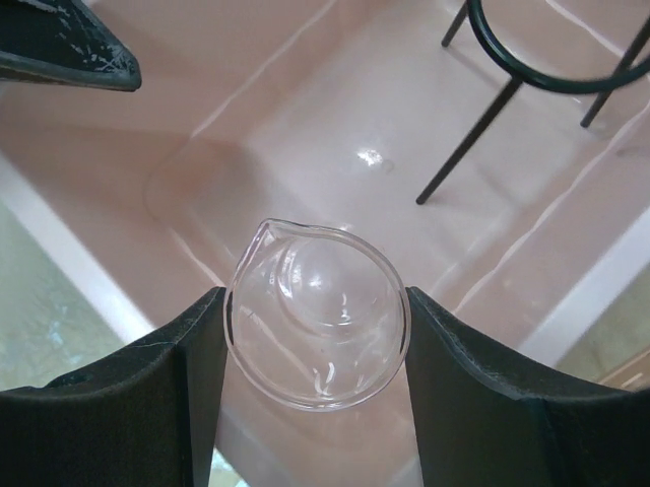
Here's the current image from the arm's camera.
**Question:** What's the camera's distance to pixel (133, 196) (cm)? Digits only.
**Answer:** 24.7

**Question:** distance pixel (38, 147) and pixel (237, 144)
(in cm) Digits only.
**Answer:** 13.5

**Question:** Given pixel (522, 164) and pixel (38, 147), return the one farther from the camera.
**Answer:** pixel (522, 164)

**Question:** How far away does pixel (308, 458) sit from the point where this was shot (cm)? Digits only.
**Answer:** 14.0

